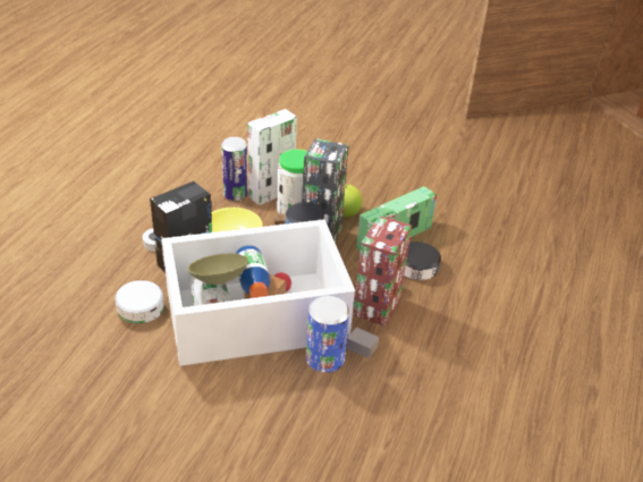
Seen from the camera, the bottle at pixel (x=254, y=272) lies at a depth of 133cm.
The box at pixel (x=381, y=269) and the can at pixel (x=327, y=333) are 16cm apart.
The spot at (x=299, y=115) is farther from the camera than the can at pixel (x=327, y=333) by 75cm.
